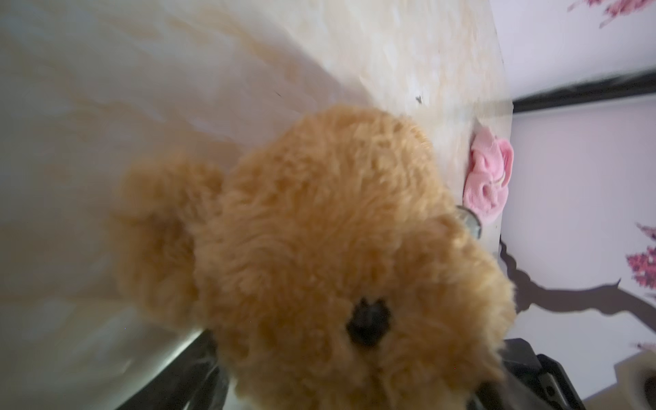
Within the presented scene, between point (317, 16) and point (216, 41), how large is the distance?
68 mm

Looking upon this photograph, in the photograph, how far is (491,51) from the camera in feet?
1.473

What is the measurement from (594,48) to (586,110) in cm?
16.3

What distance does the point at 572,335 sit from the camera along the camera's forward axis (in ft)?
1.804

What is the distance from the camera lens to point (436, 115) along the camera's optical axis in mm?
271

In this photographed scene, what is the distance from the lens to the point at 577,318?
1.799ft

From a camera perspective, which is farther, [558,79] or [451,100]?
[558,79]

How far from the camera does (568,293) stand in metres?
0.567

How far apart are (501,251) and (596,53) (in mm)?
504

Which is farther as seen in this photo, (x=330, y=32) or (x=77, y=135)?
(x=330, y=32)

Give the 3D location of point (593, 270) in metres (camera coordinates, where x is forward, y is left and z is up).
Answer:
(0.548, -0.629, -0.169)

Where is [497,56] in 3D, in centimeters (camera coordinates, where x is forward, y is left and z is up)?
(48.8, -35.4, 27.7)

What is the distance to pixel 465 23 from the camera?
328 millimetres

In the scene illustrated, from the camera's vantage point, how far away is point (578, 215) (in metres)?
0.582

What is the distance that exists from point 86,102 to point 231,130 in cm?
4.6

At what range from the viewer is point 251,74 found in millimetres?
110

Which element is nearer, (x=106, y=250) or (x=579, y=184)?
(x=106, y=250)
